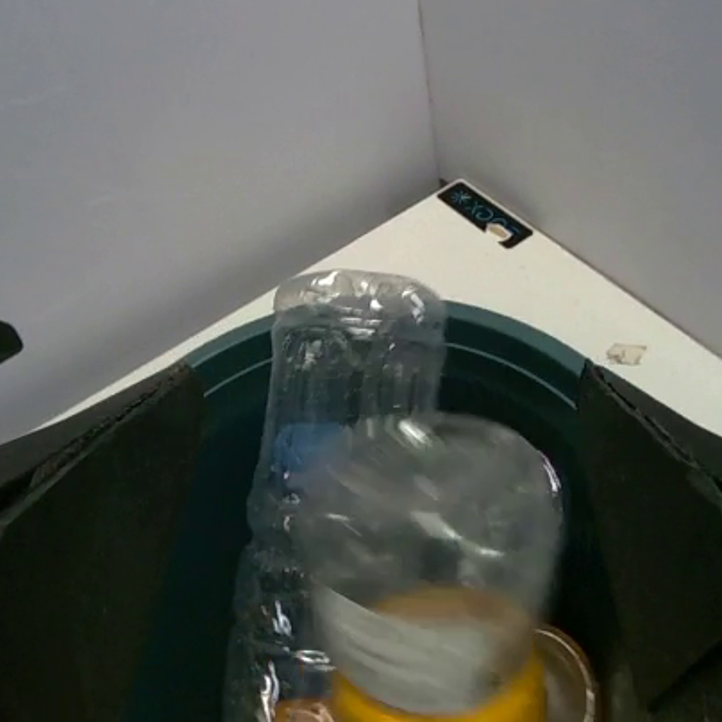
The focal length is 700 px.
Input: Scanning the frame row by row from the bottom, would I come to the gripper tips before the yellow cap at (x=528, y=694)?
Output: no
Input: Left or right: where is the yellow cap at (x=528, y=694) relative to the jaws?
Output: right
